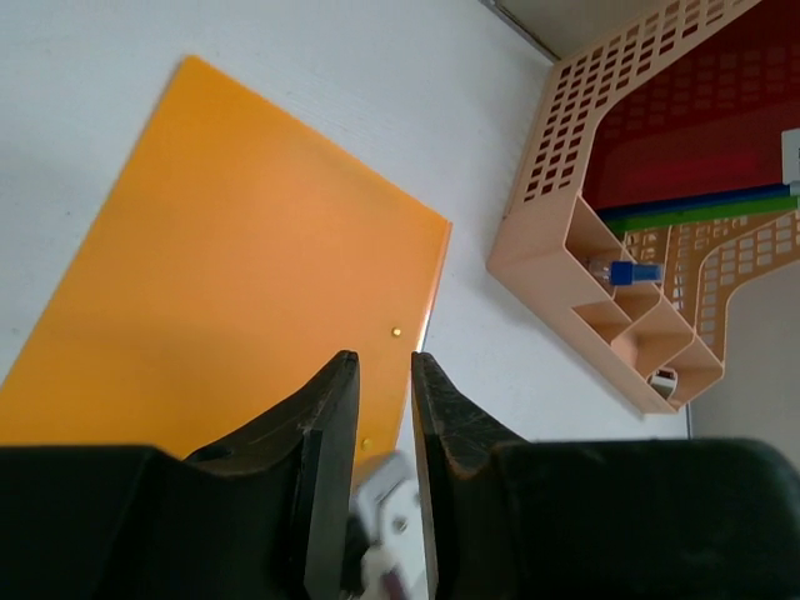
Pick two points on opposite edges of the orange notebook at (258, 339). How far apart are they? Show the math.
Physical span ~ 24.3 cm
Opposite edges: (84, 243), (400, 418)
Span in the image = sqrt((400 - 84)**2 + (418 - 243)**2) = 361 px
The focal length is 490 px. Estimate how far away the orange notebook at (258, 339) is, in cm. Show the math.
Depth = focal length * physical span / span in the image = 490 * 24.3 / 361 = 33.0 cm
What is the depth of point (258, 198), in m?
0.339
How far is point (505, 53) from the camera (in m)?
0.556
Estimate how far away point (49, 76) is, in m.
0.273
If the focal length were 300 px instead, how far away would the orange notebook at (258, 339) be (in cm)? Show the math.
Depth = focal length * physical span / span in the image = 300 * 24.3 / 361 = 20.2 cm
